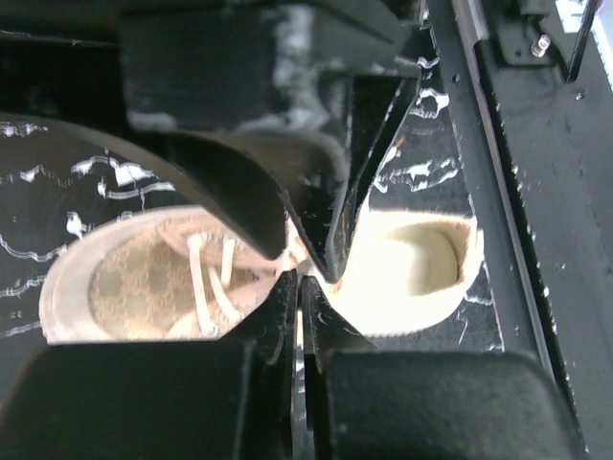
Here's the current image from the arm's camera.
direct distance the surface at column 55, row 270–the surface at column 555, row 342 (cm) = 33.5
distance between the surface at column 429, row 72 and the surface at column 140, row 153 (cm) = 29.3
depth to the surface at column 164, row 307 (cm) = 20.9
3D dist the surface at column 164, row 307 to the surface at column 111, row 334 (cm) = 3.0
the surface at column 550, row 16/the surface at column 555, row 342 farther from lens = surface at column 550, row 16
